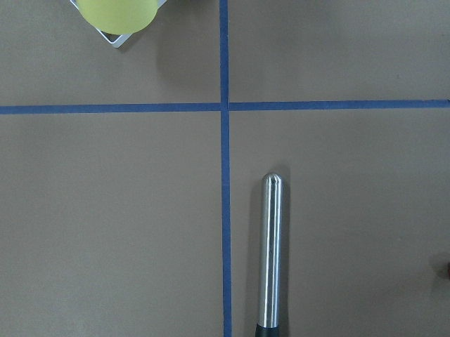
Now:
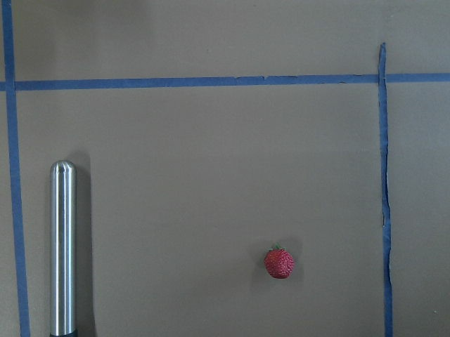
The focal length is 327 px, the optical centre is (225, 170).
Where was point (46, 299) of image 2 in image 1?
[247, 294]
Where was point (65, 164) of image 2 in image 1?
[275, 176]
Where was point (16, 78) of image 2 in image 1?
[230, 100]
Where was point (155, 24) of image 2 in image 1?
[352, 52]
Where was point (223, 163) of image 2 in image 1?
[409, 178]
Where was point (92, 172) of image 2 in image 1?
[291, 183]
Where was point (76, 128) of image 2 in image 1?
[279, 144]
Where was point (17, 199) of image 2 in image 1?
[227, 205]
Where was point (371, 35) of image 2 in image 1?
out of view
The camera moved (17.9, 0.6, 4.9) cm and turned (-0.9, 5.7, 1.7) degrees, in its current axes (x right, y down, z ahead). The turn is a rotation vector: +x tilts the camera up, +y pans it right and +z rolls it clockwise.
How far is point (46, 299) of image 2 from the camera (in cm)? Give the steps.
Match in image 1: (247, 294)
Lens distortion: small
Corrected for the turn = (247, 294) rotated by (0.9, -5.7, -1.7) degrees = (218, 288)
Parallax in x = 218 − 46 = 172 px
Pixels from centre = 218 − 225 = -7 px
Depth = (focal length × move right − pixels from centre × move ahead) / parallax = (327 × 17.9 − (-7) × 4.9) / 172 = (5853.3 − (-34.3)) / 172 = 5887.6 / 172 = 34.2 cm
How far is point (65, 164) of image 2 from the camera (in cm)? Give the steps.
Match in image 1: (275, 176)
Lens distortion: small
Corrected for the turn = (275, 176) rotated by (0.9, -5.7, -1.7) degrees = (242, 170)
Parallax in x = 242 − 65 = 177 px
Pixels from centre = 242 − 225 = 17 px
Depth = (focal length × move right − pixels from centre × move ahead) / parallax = (327 × 17.9 − 17 × 4.9) / 177 = (5853.3 − 83.3) / 177 = 5770 / 177 = 32.6 cm
